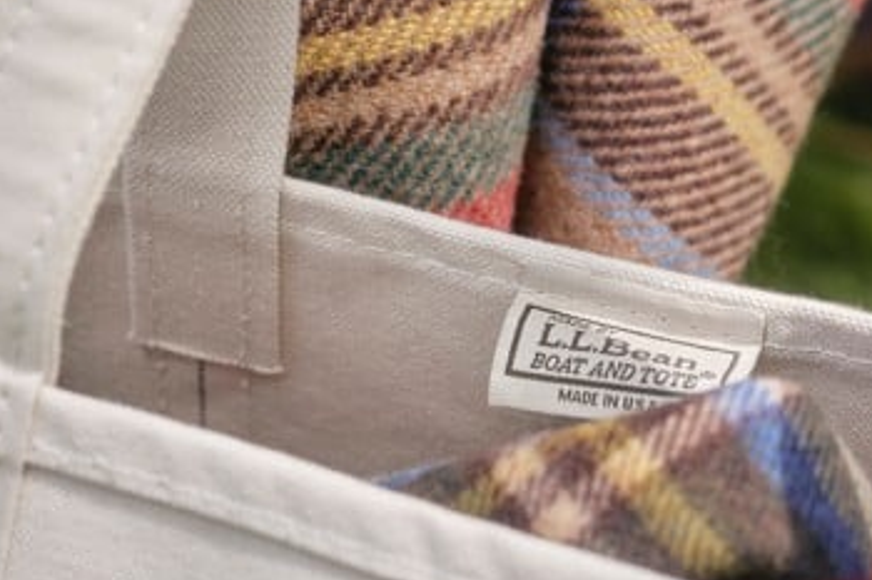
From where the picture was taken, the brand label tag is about 52 cm away.
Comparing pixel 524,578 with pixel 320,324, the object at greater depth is pixel 320,324.
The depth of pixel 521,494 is 45 cm.
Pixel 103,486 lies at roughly 45 cm from the camera.
